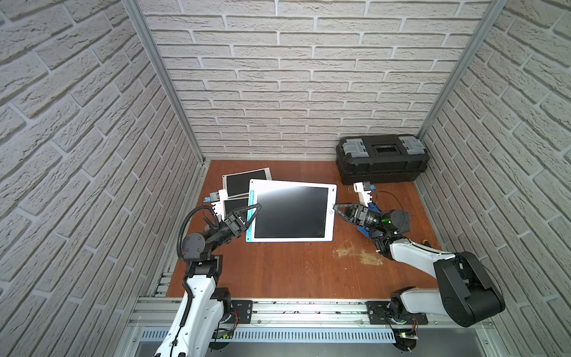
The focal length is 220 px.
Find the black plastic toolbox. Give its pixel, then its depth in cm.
(387, 159), 103.0 cm
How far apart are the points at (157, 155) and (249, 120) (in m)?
0.441
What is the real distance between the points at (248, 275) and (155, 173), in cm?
54.7
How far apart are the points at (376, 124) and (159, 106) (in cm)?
99.8
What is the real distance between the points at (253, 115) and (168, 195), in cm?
53.4
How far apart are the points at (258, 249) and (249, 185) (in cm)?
39.0
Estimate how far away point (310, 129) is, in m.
1.123
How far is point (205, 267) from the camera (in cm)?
58.1
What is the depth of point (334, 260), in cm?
88.5
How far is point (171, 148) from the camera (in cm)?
97.4
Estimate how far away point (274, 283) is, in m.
0.819
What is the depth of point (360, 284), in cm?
82.4
